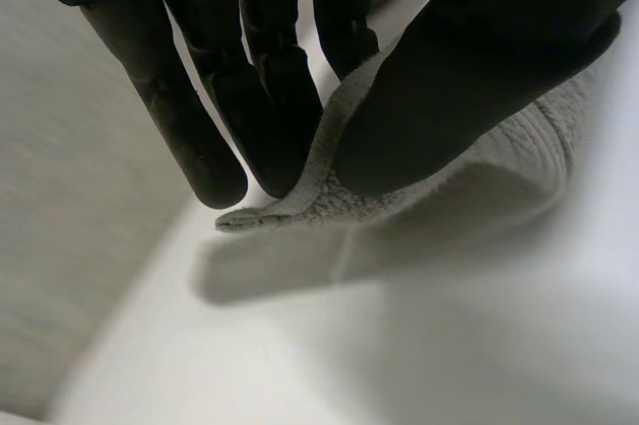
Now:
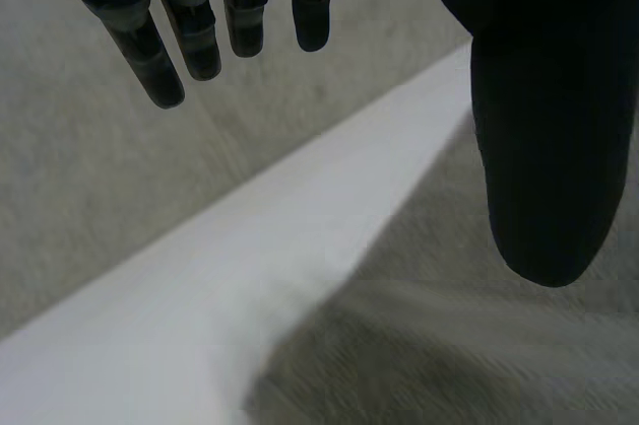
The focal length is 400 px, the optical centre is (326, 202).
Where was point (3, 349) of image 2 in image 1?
[127, 315]
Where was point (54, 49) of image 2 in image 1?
[40, 38]
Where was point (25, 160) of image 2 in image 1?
[65, 152]
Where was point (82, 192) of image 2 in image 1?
[125, 164]
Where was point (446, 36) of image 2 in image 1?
out of view
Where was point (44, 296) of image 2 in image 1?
[135, 266]
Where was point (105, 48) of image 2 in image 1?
[84, 22]
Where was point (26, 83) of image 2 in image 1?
[33, 80]
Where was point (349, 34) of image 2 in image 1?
out of view
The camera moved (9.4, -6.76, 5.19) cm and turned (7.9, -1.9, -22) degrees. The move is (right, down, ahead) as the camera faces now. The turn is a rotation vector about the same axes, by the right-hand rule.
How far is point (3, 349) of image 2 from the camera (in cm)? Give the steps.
Same point in image 1: (127, 315)
Lens distortion: small
With the camera's turn undone = (127, 315) rotated by (-7.9, 1.9, 22) degrees = (98, 290)
Parallax in x = 98 - 3 = 95 px
Pixels from centre = 98 - 326 = -228 px
Depth = (focal length * move right - pixels from centre * move ahead) / parallax = (400 * 9.4 - (-228) * 5.19) / 95 = (3760 - (-1183.32)) / 95 = 4943.32 / 95 = 52.0 cm
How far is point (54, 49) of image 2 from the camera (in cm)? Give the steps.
Same point in image 1: (40, 38)
Lens distortion: small
With the camera's turn undone = (40, 38) rotated by (-7.9, 1.9, 22) degrees = (141, 17)
Parallax in x = 141 - 54 = 87 px
Pixels from centre = 141 - 326 = -185 px
Depth = (focal length * move right - pixels from centre * move ahead) / parallax = (400 * 9.4 - (-185) * 5.19) / 87 = (3760 - (-960.15)) / 87 = 4720.15 / 87 = 54.3 cm
